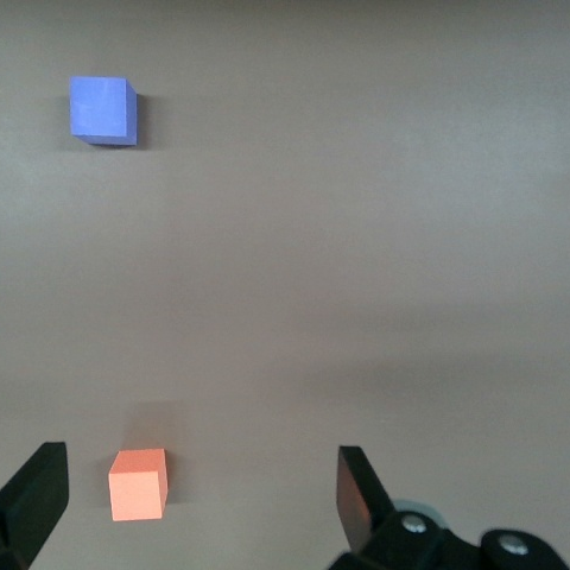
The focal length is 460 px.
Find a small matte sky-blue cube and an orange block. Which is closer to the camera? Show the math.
Small matte sky-blue cube: pixel (103, 101), depth ≈ 48.4 cm
Orange block: pixel (137, 475), depth ≈ 55.3 cm
Depths: 48.4 < 55.3
Answer: small matte sky-blue cube
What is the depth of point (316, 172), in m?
0.56
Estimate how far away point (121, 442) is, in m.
0.61
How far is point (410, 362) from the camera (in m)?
0.60
